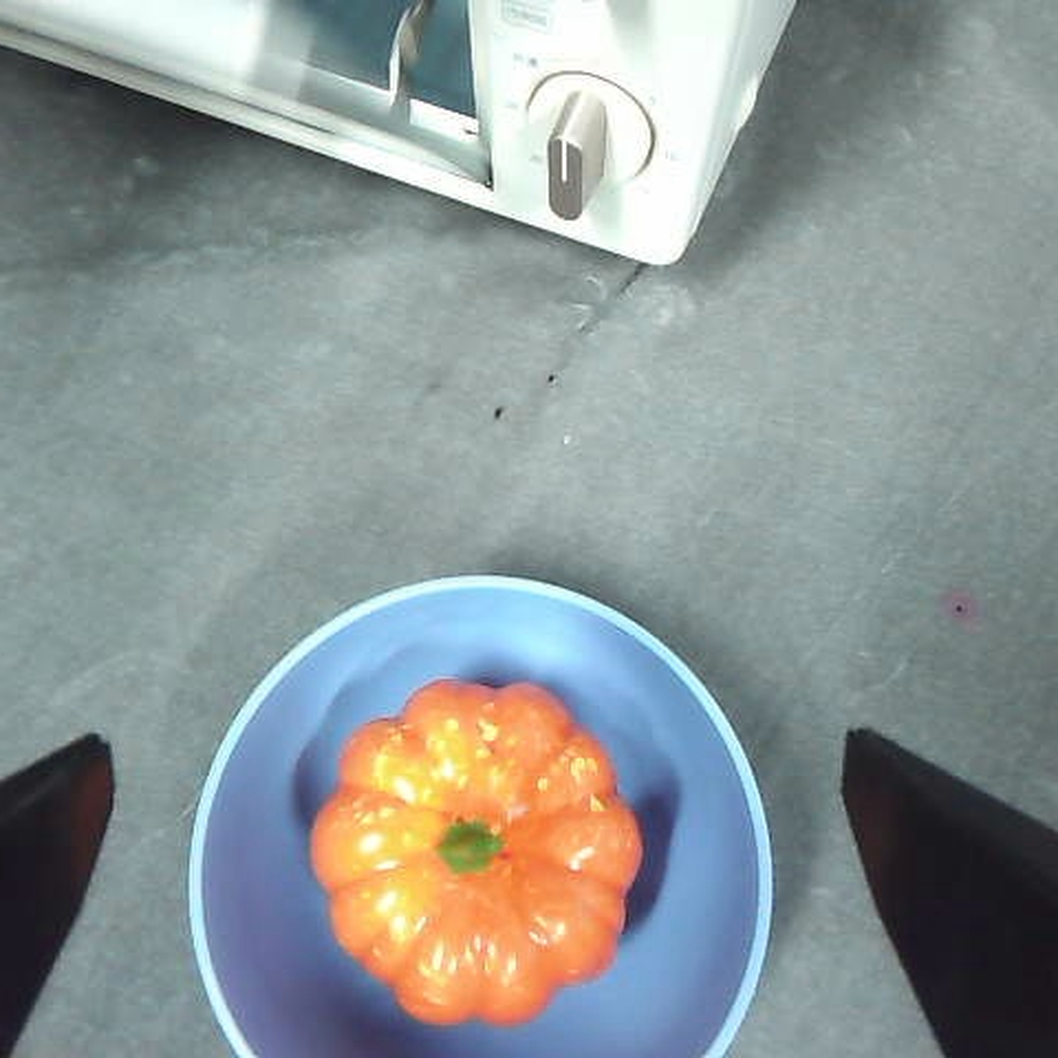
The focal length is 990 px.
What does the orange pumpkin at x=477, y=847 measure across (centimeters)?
7.7 cm

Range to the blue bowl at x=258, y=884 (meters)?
Roughly 0.256 m from the viewpoint.

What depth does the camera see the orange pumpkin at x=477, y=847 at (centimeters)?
About 22.8 cm.

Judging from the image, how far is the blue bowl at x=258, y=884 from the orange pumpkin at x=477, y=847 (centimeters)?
roughly 6.5 cm

